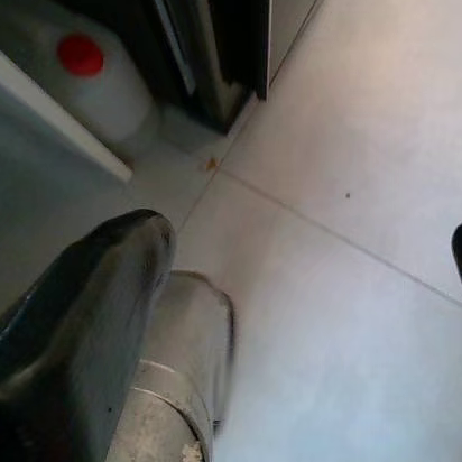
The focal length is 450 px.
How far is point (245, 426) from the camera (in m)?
0.612
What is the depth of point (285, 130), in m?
0.709
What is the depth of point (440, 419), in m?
0.632
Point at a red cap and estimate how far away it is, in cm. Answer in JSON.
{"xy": [83, 57], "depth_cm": 45.8}
